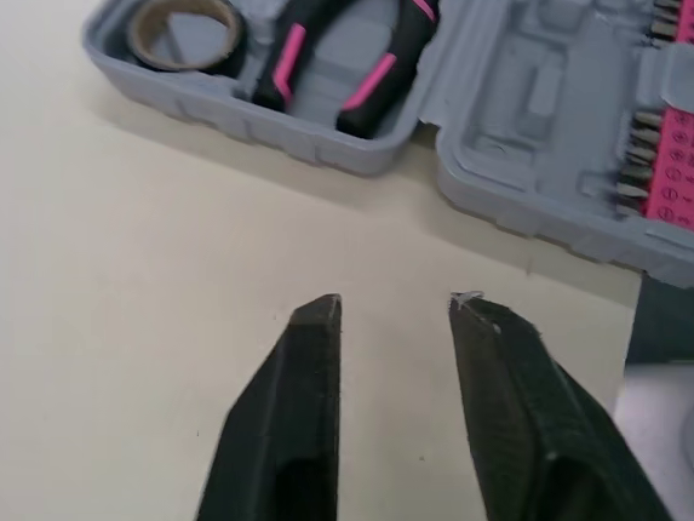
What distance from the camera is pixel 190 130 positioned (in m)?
0.179

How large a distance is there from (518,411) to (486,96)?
0.140 meters

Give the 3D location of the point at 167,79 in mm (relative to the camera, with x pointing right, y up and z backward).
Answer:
(-61, 61, -161)

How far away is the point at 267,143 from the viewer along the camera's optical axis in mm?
174

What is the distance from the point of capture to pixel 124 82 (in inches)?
6.67

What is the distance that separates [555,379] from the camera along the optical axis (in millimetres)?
63

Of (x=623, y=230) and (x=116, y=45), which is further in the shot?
(x=116, y=45)

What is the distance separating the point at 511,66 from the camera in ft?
0.598

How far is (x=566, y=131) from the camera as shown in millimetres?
171

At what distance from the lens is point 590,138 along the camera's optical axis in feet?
0.555

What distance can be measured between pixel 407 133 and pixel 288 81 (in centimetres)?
4.7

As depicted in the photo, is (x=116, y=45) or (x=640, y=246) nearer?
(x=640, y=246)

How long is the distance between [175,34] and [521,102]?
0.439 ft

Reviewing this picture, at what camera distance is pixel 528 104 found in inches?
6.67

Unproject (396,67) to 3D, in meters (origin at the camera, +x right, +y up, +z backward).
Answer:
(0.017, 0.067, -0.165)

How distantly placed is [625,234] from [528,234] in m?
0.028

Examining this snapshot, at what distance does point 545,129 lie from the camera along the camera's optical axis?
0.169m

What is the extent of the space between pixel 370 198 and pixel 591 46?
4.37 inches

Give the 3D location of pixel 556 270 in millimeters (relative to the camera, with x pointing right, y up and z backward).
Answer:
(69, -3, -156)

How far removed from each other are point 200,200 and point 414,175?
3.02 inches
